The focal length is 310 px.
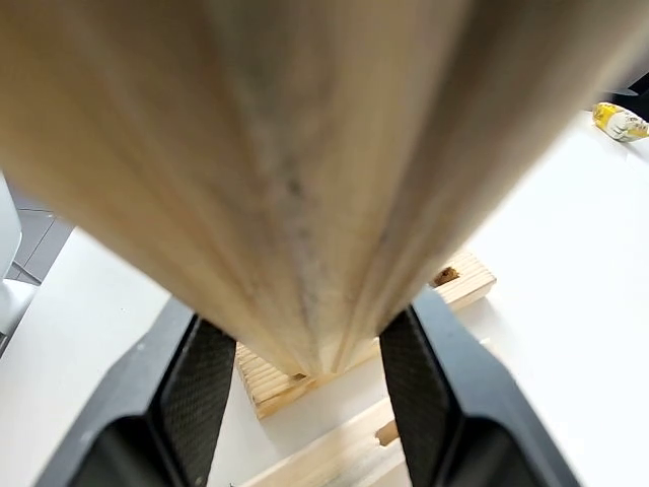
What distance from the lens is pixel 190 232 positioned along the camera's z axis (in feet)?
0.15

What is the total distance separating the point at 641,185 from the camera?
47.2cm

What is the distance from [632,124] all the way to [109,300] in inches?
33.57

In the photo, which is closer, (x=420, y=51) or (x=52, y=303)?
(x=420, y=51)

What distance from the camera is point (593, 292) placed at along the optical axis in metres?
0.31

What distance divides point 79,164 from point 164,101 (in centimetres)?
1.6

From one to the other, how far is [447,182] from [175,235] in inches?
1.64

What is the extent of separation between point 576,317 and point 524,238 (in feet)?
0.32

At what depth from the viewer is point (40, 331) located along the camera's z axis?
21.5 centimetres

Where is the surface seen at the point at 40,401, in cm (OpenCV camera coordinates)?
(-17.2, 8.7, 18.8)

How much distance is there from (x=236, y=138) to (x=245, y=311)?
37mm

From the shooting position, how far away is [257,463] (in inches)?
7.15

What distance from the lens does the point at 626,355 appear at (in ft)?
0.88

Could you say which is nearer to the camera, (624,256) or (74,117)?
(74,117)

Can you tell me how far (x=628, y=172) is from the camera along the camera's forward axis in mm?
492

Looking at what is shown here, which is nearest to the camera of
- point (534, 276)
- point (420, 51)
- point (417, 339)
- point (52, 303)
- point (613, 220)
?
point (420, 51)

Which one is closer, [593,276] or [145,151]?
[145,151]

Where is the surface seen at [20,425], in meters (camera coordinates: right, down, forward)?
(-0.177, 0.098, 0.178)

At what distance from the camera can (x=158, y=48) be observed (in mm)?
37

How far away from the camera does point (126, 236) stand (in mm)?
48

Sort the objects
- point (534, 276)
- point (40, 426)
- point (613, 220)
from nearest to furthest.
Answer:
point (40, 426) < point (534, 276) < point (613, 220)

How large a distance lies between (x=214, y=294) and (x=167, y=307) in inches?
0.82

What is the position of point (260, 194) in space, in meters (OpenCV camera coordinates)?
(-0.008, -0.009, 0.044)
